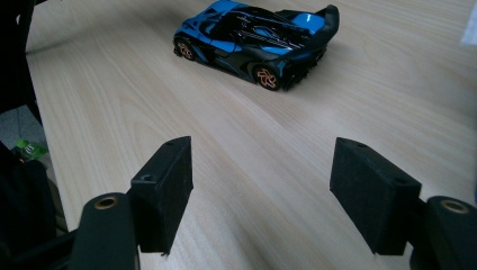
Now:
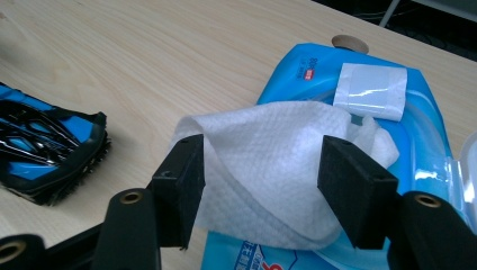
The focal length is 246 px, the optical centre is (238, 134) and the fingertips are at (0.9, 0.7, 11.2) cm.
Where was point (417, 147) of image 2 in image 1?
out of view
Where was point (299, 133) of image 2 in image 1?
out of view
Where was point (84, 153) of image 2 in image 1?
[324, 36]
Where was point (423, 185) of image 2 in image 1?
out of view
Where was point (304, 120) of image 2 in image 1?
out of view
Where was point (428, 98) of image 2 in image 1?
out of view
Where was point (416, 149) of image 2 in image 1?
out of view
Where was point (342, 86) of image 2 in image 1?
out of view
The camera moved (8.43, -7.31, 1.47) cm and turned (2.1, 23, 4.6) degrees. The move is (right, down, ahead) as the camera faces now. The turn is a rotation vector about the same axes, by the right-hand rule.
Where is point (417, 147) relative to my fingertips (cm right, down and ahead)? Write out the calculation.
In image 1: out of view, so can't triangulate
Depth ≈ 13.9 cm
Right of the camera ≈ 10.3 cm
Down from the camera ≈ 0.7 cm
From the fingertips = (right, down, depth) - fingertips = (10.3, 0.7, 13.9) - (0.9, 0.7, 11.2) = (9.4, 0.0, 2.7) cm
Between the fingers? no
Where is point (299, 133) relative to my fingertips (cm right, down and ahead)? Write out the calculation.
In image 1: out of view, so can't triangulate
Depth ≈ 12.1 cm
Right of the camera = (x - centre x) · depth / focal length = (299 - 238) · 12.1 / 246 = 3.0 cm
Down from the camera = (y - centre y) · depth / focal length = (133 - 134) · 12.1 / 246 = 0.0 cm
From the fingertips = (right, down, depth) - fingertips = (3.0, 0.0, 12.1) - (0.9, 0.7, 11.2) = (2.1, -0.7, 0.9) cm
Between the fingers? maybe
